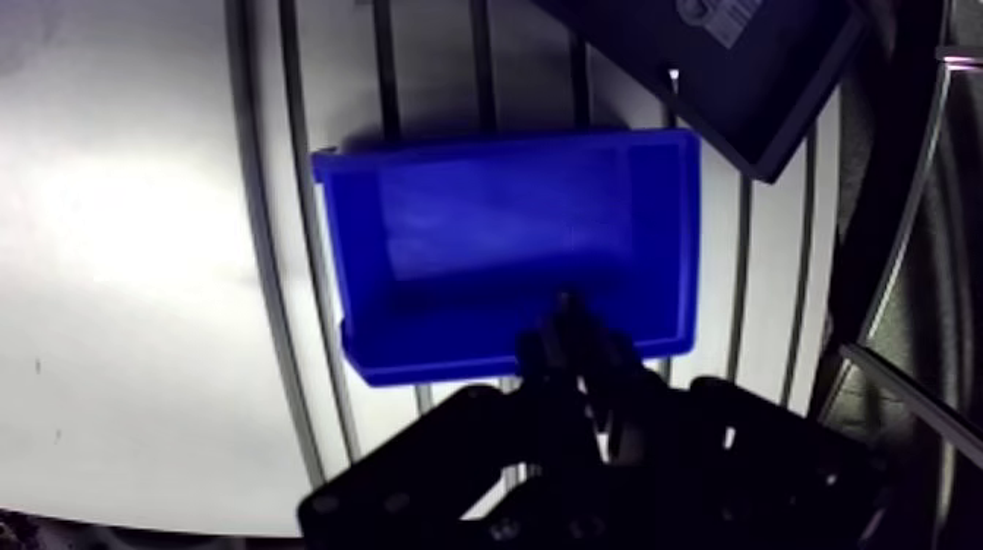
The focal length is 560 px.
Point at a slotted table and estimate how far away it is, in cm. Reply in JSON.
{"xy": [130, 220], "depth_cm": 27.6}
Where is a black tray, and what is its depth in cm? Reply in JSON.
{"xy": [730, 75], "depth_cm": 27.2}
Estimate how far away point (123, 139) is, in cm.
26.1
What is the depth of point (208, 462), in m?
0.329
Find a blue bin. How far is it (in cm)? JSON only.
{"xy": [498, 234], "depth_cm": 30.1}
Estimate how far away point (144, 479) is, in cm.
33.2
